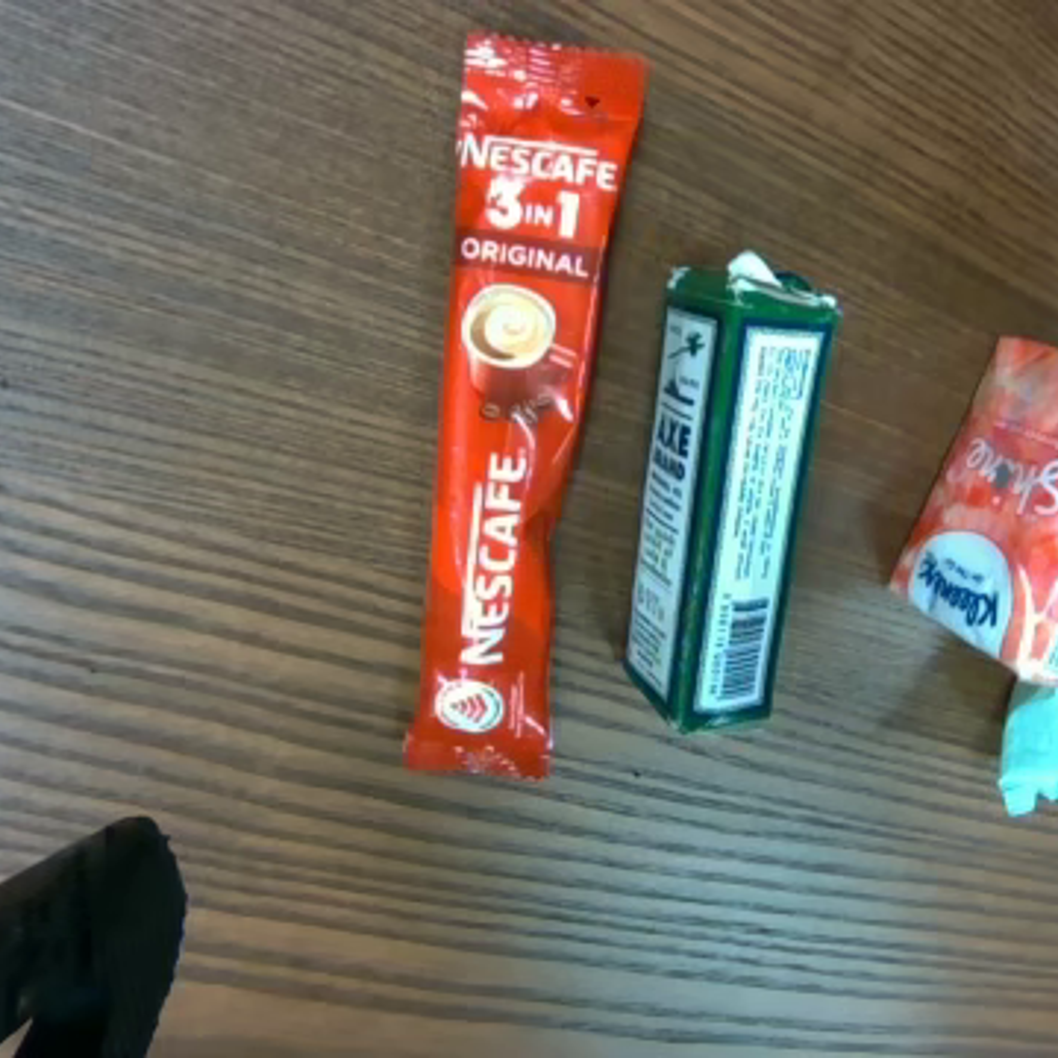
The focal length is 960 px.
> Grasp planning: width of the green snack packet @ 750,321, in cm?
about 3.3 cm
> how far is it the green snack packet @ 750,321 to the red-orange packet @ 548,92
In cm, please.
about 5.7 cm
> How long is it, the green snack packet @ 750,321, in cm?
about 9.9 cm
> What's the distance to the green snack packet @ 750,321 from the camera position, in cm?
about 18.0 cm
